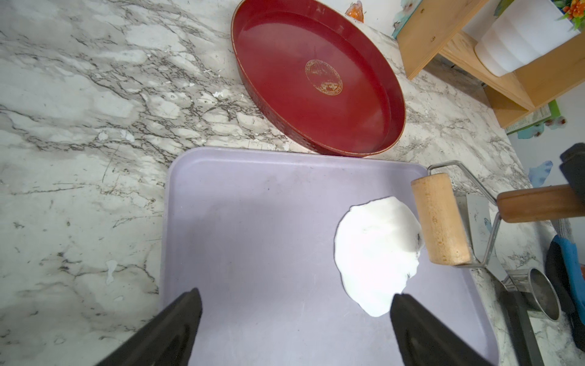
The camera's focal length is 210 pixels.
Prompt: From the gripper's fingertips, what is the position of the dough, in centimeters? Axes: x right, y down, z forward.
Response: (10.2, 2.4, 16.0)

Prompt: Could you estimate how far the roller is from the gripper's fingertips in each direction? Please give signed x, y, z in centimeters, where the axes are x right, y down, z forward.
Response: (15.3, -1.8, 12.3)

